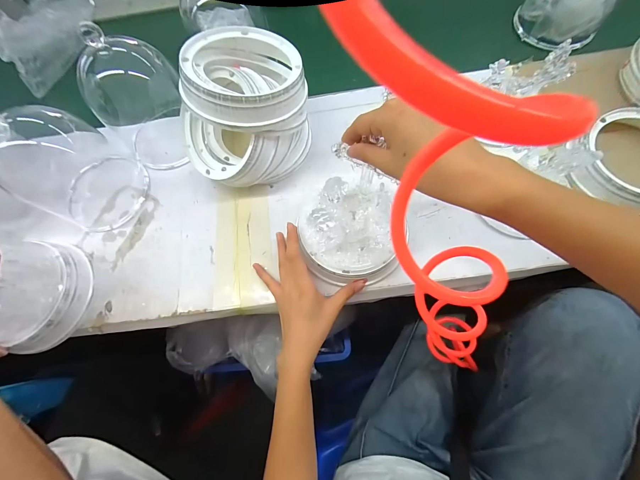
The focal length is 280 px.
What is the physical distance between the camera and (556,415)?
344mm

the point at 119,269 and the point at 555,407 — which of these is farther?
the point at 119,269

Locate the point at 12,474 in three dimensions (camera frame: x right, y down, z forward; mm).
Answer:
(-282, 216, 258)

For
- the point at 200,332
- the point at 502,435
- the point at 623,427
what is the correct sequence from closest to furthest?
the point at 623,427
the point at 502,435
the point at 200,332

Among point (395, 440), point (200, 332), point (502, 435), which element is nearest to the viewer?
point (502, 435)

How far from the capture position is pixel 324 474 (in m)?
0.548

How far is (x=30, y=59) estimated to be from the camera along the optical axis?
50.6 cm

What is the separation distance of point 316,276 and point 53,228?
422mm

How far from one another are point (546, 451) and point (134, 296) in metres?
0.572

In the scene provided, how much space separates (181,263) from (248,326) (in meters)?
0.220

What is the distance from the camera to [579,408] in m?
0.330

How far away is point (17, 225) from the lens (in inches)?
17.03

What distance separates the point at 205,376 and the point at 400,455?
0.714 metres

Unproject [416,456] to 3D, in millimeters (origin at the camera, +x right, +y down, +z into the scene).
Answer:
(147, 329, 428)

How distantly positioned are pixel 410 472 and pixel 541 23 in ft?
2.520

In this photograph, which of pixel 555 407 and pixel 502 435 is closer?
pixel 555 407

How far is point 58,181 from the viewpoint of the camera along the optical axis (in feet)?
1.471

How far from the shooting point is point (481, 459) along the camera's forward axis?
40.9 centimetres

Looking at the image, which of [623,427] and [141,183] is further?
[141,183]

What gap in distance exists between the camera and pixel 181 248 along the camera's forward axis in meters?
0.414

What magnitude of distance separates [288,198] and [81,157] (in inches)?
15.14

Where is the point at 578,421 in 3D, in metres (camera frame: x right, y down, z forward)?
(0.304, 0.213, 0.330)

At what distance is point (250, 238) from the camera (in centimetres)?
40.9
